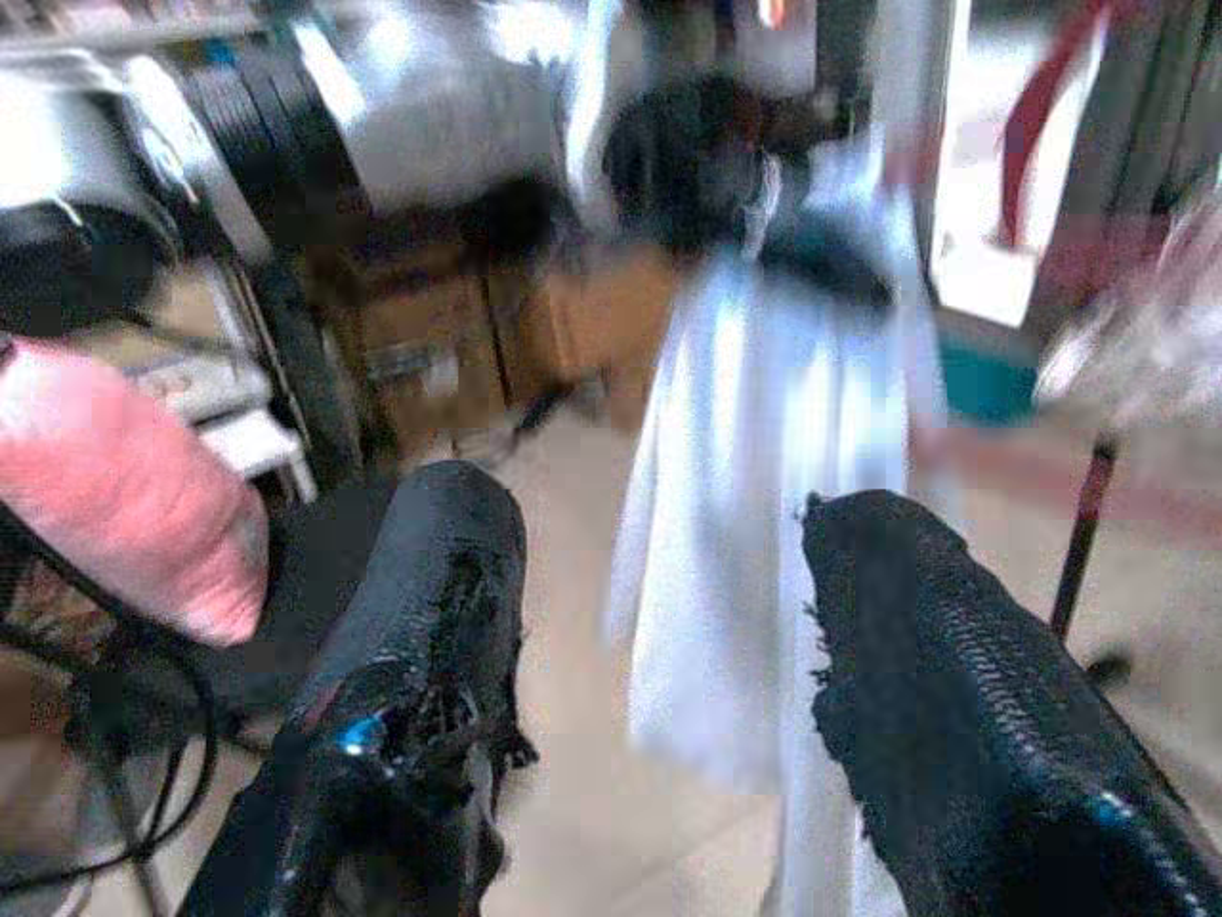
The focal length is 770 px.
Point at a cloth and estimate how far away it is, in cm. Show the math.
Location: (121, 488)
Edge pixels: (74, 562), (182, 426)
Size in the image = sqrt((182 - 74)^2 + (562 - 426)^2) = 174 px
Physical size: about 17.2 cm
Distance = focal length * physical size / size in the image = 770 * 17.2 / 174 = 76.1 cm
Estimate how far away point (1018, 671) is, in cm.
6.2
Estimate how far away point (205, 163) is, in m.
0.23
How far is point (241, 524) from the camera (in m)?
0.88
